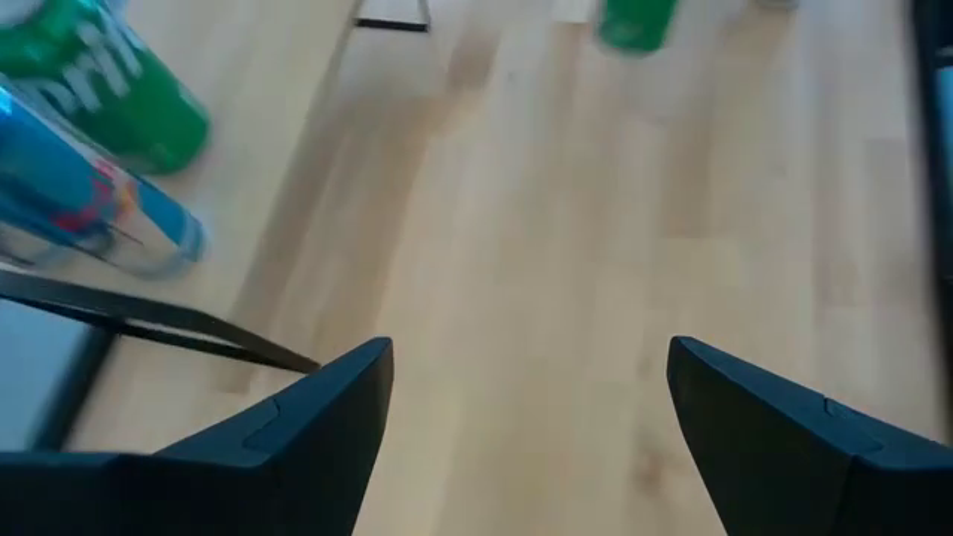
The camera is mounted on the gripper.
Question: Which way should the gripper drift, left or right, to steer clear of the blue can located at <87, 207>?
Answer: Right

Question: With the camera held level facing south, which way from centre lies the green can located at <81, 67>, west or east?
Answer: East

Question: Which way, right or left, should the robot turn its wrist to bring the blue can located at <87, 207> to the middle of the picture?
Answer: Left

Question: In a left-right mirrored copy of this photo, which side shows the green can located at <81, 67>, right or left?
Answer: Right

